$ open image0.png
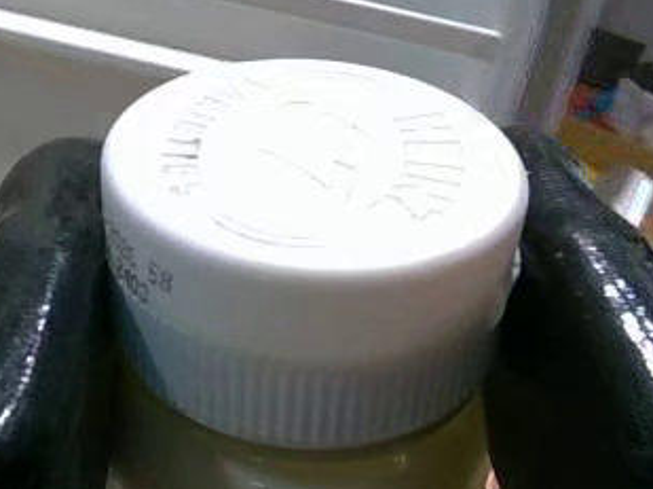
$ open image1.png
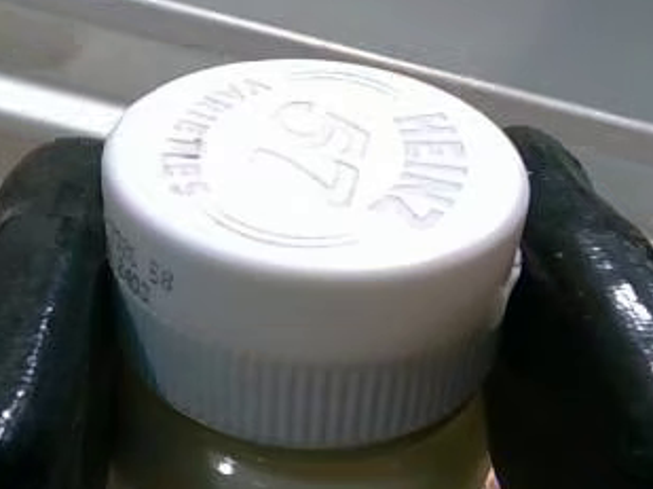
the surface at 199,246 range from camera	6 centimeters
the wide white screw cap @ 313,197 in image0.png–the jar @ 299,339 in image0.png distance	1 centimeter
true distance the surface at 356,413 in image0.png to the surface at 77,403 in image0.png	2 centimeters
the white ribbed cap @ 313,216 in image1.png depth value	7 centimeters
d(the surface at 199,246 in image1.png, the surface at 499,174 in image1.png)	3 centimeters
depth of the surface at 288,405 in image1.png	7 centimeters
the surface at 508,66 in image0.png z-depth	38 centimeters
